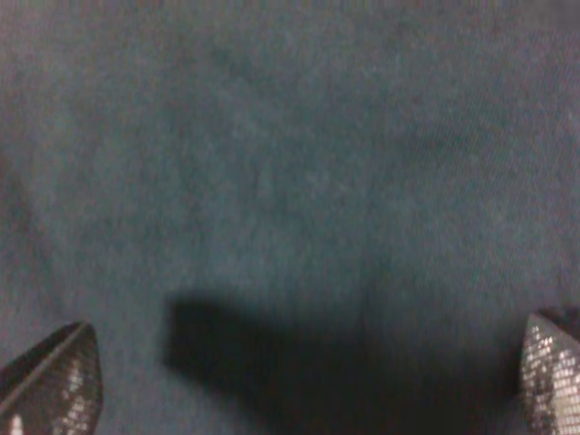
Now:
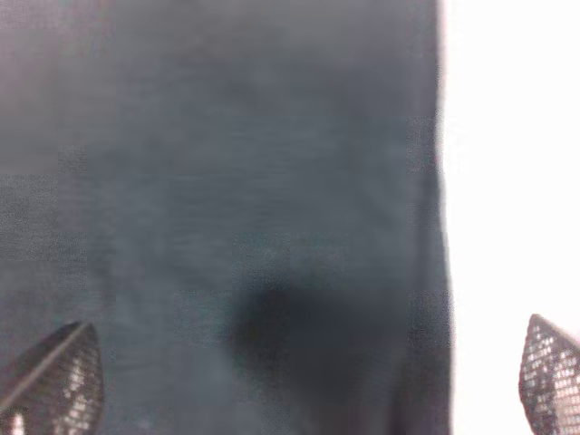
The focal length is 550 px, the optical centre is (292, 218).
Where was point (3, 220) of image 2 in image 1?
[147, 119]
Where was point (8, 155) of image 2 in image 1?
[163, 29]
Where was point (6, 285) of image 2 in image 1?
[144, 203]
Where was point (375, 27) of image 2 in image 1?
out of view
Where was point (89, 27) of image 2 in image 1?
out of view
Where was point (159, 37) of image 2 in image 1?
out of view
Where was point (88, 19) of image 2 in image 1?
out of view
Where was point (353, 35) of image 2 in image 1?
out of view
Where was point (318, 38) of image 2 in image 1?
out of view
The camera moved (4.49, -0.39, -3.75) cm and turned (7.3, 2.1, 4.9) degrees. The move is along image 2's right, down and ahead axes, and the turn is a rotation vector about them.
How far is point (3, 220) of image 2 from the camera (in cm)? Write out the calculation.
Match in image 1: (147, 119)
Lens distortion: small
With the camera's turn undone = (147, 119) rotated by (-7.3, -2.1, -4.9) degrees = (122, 203)
Disparity in x = 122 - 3 = 119 px
Pixels from centre = 122 - 292 = -170 px
Depth = (focal length * move right - pixels from centre * move ahead) / disparity = (550 * 4.49 - (-170) * (-3.75)) / 119 = (2469.5 - 637.5) / 119 = 1832 / 119 = 15.4 cm
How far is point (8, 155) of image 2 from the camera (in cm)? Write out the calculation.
Match in image 1: (163, 29)
Lens distortion: small
With the camera's turn undone = (163, 29) rotated by (-7.3, -2.1, -4.9) degrees = (134, 115)
Disparity in x = 134 - 8 = 126 px
Pixels from centre = 134 - 292 = -158 px
Depth = (focal length * move right - pixels from centre * move ahead) / disparity = (550 * 4.49 - (-158) * (-3.75)) / 126 = (2469.5 - 592.5) / 126 = 1877 / 126 = 14.9 cm
